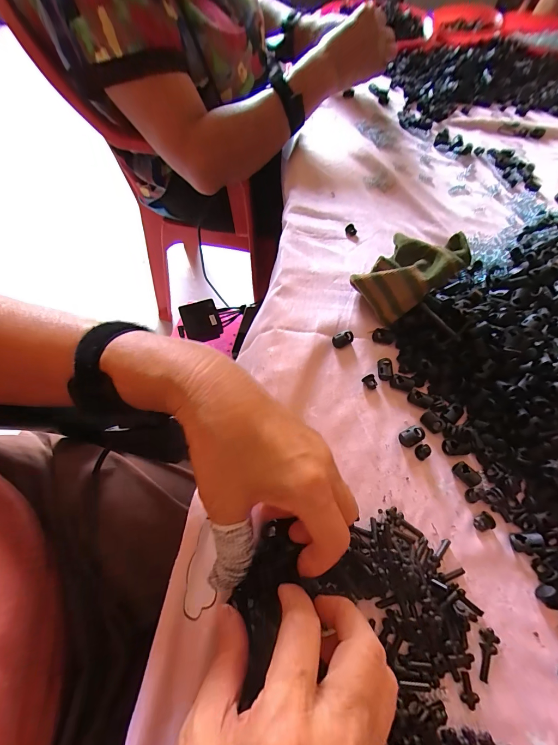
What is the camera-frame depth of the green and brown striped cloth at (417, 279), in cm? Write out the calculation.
Edge pixels: (367, 303), (461, 232)
True size parallel to the image plane ≈ 12.0 cm
Apparent size = √((461 - 367)² + (303 - 232)²) = 118 px
Focal length ≈ 320 px
Distance from the camera = focal length × true size / apparent size = 320 × 12.0 / 118 = 32.5 cm
